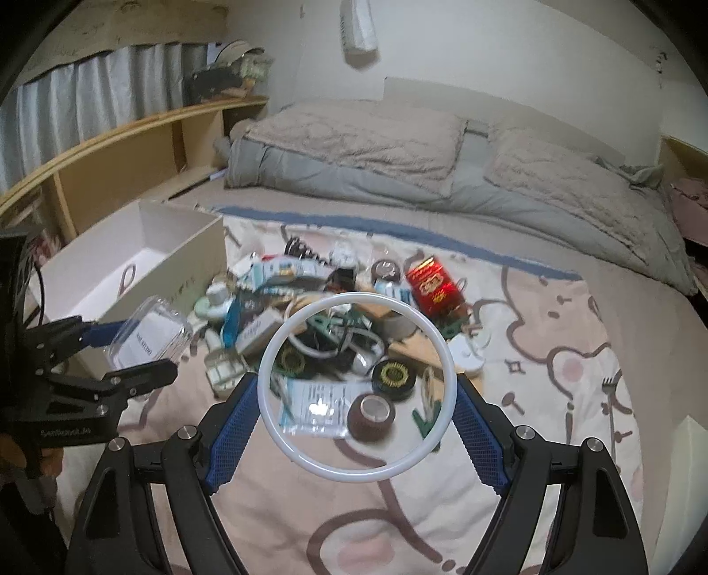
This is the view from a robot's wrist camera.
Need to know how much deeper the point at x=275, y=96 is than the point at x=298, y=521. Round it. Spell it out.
thirty inches
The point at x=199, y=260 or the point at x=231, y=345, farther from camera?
the point at x=199, y=260
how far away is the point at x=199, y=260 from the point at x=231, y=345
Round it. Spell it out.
six inches
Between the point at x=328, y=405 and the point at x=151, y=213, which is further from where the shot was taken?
the point at x=151, y=213
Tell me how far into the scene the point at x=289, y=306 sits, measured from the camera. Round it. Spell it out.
eleven inches
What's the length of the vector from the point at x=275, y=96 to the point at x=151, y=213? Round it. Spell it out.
thirty-six inches
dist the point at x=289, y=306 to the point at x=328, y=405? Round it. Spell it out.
four inches
